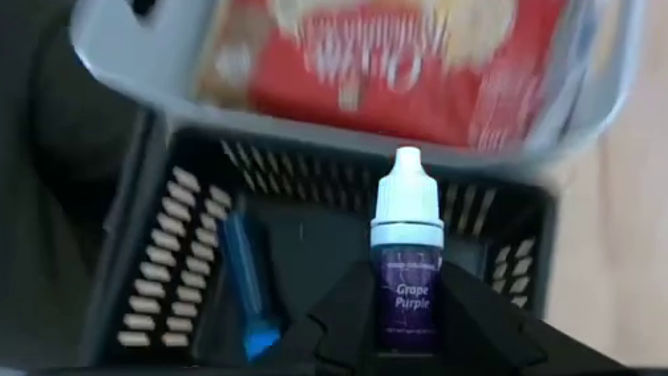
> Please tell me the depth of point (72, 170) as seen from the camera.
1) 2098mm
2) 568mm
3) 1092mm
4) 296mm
2) 568mm
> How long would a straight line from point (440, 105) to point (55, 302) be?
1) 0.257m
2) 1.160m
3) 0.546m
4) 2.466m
3) 0.546m
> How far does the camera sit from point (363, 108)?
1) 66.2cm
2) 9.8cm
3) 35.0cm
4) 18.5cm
4) 18.5cm
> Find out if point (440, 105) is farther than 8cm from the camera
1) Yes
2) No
1) Yes
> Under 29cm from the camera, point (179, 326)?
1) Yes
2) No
1) Yes
